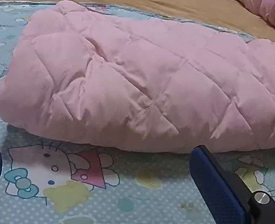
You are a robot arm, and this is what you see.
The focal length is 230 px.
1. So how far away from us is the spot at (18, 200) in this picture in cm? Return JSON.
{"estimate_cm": 19.5}
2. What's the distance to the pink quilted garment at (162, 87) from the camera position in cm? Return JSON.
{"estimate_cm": 24.2}
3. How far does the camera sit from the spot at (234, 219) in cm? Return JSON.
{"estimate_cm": 7.5}
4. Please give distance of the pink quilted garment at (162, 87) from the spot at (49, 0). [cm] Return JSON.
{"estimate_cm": 57.9}
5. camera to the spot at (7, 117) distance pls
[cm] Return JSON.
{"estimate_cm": 20.7}
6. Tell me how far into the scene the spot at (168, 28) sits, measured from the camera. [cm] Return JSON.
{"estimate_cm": 34.5}
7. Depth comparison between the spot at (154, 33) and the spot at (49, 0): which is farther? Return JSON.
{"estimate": "spot at (49, 0)"}
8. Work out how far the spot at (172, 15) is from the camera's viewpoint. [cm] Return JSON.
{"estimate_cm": 70.7}
